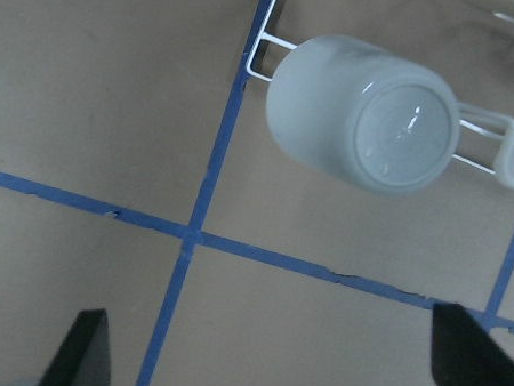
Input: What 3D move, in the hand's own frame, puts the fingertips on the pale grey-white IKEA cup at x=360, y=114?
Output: 42 mm right, then 58 mm up, then 61 mm forward
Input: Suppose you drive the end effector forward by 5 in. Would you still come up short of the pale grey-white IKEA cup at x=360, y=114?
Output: No
